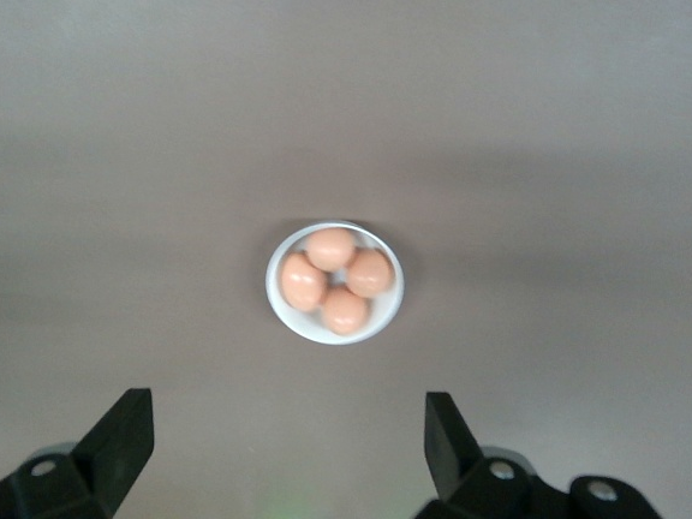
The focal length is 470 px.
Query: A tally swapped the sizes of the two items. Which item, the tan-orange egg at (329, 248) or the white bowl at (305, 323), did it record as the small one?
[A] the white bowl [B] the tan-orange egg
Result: A
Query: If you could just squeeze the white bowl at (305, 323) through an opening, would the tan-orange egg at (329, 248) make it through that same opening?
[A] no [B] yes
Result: B
